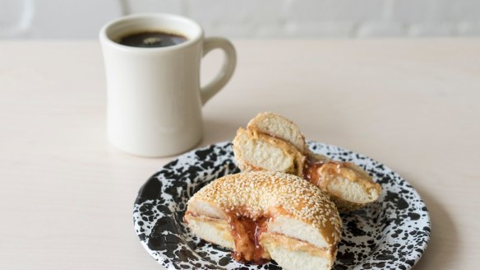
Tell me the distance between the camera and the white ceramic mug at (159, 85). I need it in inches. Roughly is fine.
about 28 inches

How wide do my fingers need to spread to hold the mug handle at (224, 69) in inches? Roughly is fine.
about 1 inch

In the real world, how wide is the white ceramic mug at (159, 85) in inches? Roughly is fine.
about 3 inches

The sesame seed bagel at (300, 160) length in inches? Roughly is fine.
about 4 inches

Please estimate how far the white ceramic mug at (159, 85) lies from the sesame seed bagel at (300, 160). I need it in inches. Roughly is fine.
about 5 inches

